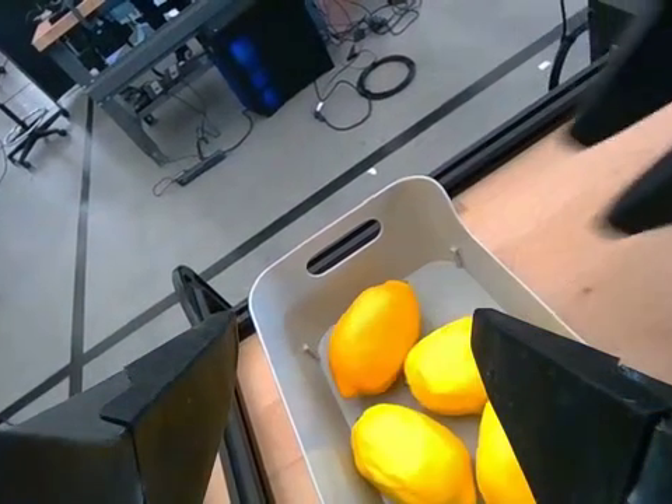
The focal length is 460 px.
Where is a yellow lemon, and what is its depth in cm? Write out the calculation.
Position in the image: (377, 331)
Edges: (341, 394), (404, 283)
Span in pixels = sqrt((404 - 341)^2 + (394 - 283)^2) = 128 px
Physical span ≈ 7.8 cm
Distance from the camera = focal length * physical span / span in pixels = 460 * 7.8 / 128 = 28.0 cm
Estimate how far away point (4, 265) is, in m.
2.757
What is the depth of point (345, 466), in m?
0.232
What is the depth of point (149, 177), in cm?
252.1
